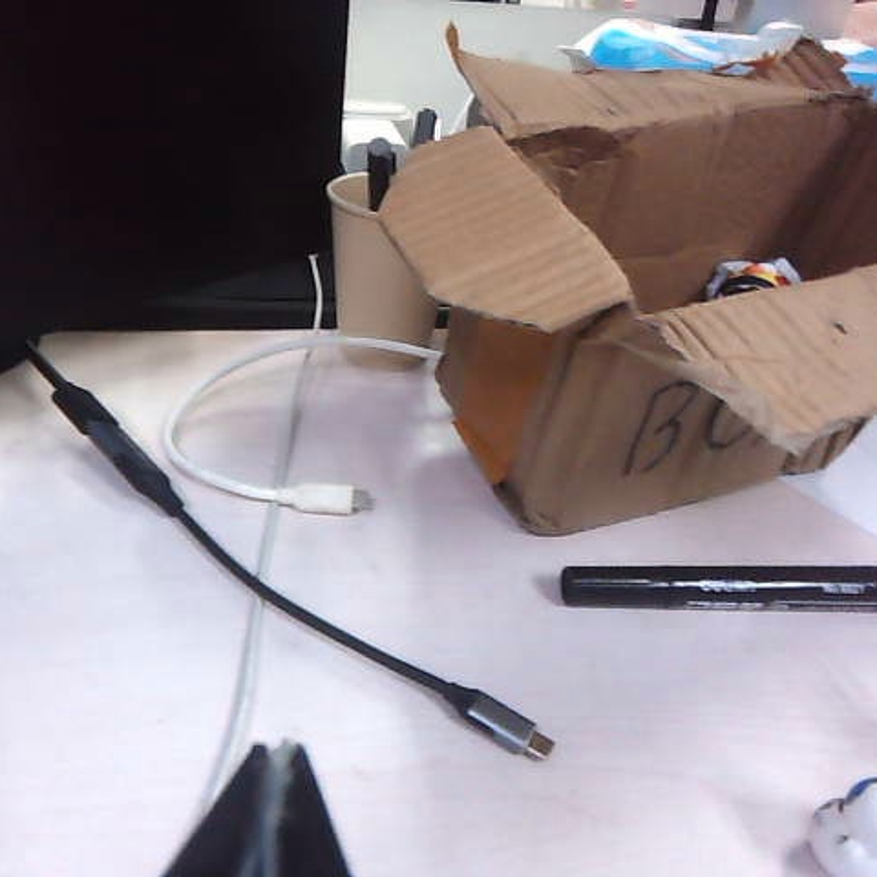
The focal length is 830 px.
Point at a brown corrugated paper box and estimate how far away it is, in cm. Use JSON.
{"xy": [612, 397], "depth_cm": 30.1}
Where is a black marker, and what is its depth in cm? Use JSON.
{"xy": [815, 589], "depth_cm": 32.2}
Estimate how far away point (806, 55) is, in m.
0.384
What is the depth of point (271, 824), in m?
0.087
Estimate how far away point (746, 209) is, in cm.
38.6
